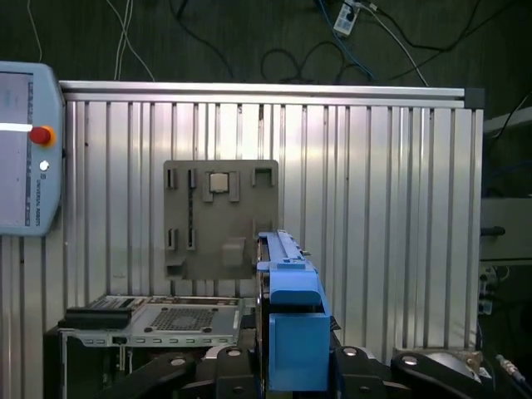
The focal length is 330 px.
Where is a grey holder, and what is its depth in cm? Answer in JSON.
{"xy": [220, 203], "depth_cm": 59.9}
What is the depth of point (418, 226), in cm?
61.8
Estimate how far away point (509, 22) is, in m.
1.453
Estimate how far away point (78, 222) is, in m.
0.604
